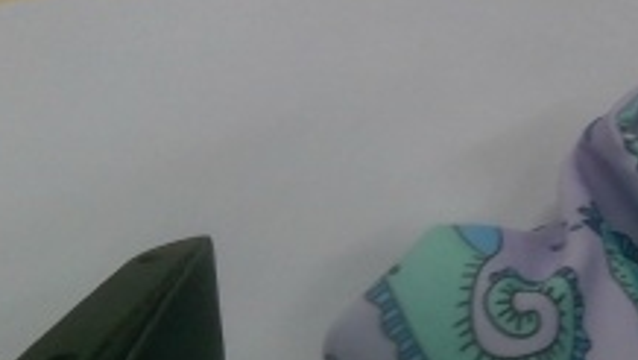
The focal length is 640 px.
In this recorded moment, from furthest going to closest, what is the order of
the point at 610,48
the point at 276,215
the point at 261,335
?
1. the point at 610,48
2. the point at 276,215
3. the point at 261,335

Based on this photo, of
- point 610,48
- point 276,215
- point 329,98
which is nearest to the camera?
point 276,215

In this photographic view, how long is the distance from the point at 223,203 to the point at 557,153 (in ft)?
0.371

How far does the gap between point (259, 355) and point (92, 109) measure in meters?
0.101

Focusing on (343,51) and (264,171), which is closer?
(264,171)

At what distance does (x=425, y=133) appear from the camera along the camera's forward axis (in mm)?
216

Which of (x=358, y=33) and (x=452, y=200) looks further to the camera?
(x=358, y=33)

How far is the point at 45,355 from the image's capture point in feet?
0.224

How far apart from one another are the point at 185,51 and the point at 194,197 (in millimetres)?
67

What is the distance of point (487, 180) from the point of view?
203 mm

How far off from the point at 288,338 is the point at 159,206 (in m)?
0.056

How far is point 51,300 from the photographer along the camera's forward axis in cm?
16.9

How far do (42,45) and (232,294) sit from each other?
0.389 ft

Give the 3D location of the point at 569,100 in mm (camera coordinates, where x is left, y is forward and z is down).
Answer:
(-94, 231, -30)

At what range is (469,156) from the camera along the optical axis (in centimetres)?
21.0

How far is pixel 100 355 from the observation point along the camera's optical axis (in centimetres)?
6.9

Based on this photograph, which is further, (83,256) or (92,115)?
(92,115)

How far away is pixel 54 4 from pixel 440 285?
6.99 inches

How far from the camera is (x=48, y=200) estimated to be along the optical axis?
18.9 centimetres

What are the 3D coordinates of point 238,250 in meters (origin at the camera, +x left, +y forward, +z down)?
(0.022, 0.181, 0.020)

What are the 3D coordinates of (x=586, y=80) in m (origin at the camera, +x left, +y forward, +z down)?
(-0.104, 0.240, -0.039)

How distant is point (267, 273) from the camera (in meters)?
0.177

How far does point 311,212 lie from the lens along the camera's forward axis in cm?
19.1
